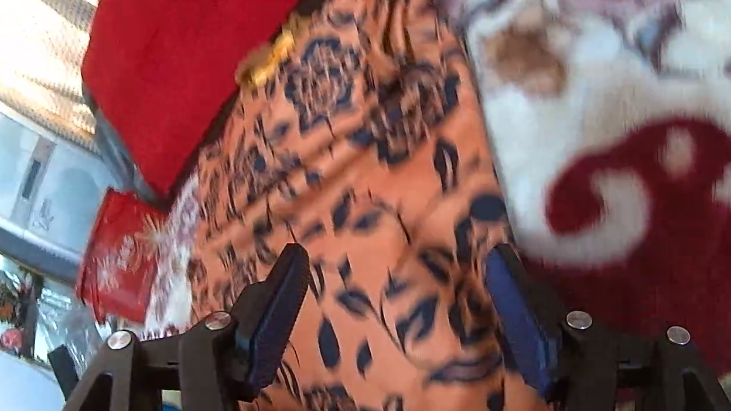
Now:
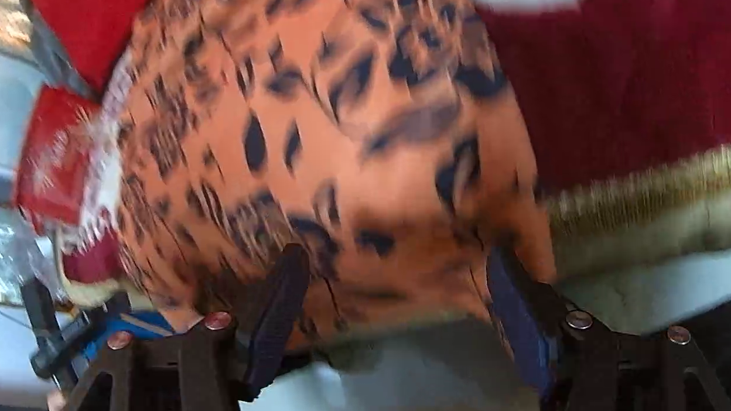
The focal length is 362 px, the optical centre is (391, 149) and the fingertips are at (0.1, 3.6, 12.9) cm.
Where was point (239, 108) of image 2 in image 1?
[312, 309]
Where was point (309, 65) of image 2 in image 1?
[377, 297]
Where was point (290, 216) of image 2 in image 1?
[361, 408]
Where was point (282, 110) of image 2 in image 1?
[353, 325]
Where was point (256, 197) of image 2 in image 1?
[331, 387]
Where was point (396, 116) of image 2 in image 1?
[451, 362]
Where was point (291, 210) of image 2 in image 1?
[363, 405]
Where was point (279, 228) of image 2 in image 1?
out of view
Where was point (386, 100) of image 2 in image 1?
[445, 344]
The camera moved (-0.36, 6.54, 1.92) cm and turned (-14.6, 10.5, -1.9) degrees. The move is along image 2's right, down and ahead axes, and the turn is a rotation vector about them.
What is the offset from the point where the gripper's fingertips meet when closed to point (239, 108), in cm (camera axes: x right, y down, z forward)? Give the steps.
Match in image 1: (312, 309)
Lens distortion: too large to triangulate
Depth: about 18.9 cm
Right of the camera: about -8.5 cm
Down from the camera: about -2.4 cm
From the fingertips = (right, down, depth) - fingertips = (-8.5, -2.4, 18.9) - (0.1, 3.6, 12.9) = (-8.6, -6.0, 6.0) cm
Between the fingers? no
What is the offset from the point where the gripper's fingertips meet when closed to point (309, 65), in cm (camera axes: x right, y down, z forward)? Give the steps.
Match in image 1: (377, 297)
Lens distortion: too large to triangulate
Depth: about 16.1 cm
Right of the camera: about -3.8 cm
Down from the camera: about -3.9 cm
From the fingertips = (right, down, depth) - fingertips = (-3.8, -3.9, 16.1) - (0.1, 3.6, 12.9) = (-3.9, -7.5, 3.2) cm
Between the fingers? no
